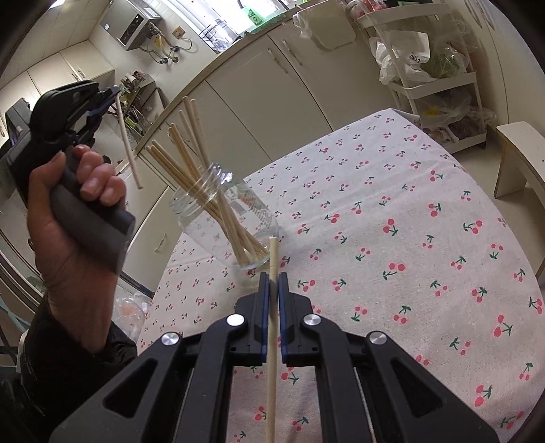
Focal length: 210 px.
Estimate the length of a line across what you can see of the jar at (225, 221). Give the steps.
Real size ~ 8.1 cm
Opposite edges: (200, 245), (255, 194)
Apparent size = sqrt((255 - 200)**2 + (245 - 194)**2) = 75 px
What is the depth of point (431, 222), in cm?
14.1
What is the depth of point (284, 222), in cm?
26.8
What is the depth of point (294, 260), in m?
0.22
